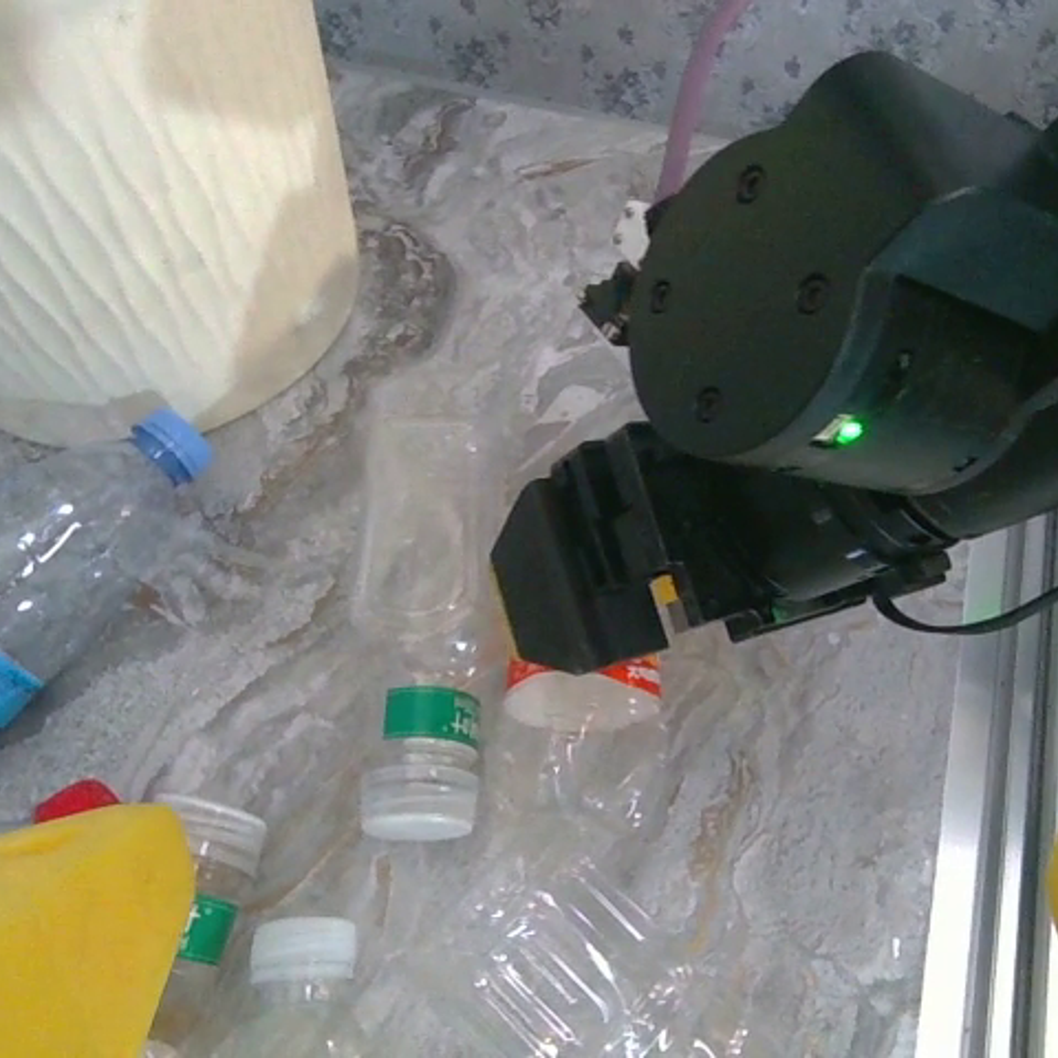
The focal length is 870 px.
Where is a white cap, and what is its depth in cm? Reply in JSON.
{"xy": [294, 948], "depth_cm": 26.7}
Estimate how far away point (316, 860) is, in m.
0.321
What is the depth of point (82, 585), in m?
0.344
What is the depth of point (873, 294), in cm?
13.0
